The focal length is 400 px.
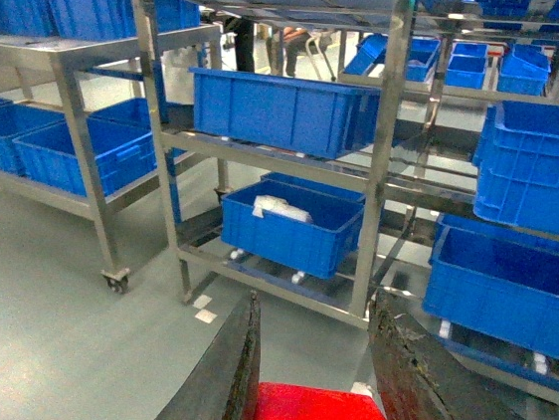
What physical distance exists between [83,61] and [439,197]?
1050mm

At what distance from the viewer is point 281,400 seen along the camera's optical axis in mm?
89

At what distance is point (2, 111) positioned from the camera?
1.88 metres

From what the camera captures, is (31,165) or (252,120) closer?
(252,120)

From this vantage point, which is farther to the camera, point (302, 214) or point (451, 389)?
point (302, 214)

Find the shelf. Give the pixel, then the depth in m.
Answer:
(385, 157), 0.862 m

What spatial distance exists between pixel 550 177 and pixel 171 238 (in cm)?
107.4

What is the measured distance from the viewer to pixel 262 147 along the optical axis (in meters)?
1.06

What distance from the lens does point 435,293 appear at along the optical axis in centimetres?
109.2

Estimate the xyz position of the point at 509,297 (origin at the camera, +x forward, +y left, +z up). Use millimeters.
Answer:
(998, -578, -220)

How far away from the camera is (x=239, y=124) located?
42.77 inches

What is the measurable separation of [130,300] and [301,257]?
0.72 metres

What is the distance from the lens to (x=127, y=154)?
4.792 ft

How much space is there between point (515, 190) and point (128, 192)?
1235mm

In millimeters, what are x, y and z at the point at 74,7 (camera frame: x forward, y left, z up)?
(1374, 704, 694)

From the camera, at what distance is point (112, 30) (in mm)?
1343

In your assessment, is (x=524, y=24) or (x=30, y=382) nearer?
(x=524, y=24)

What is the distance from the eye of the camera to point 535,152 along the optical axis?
24.79 inches
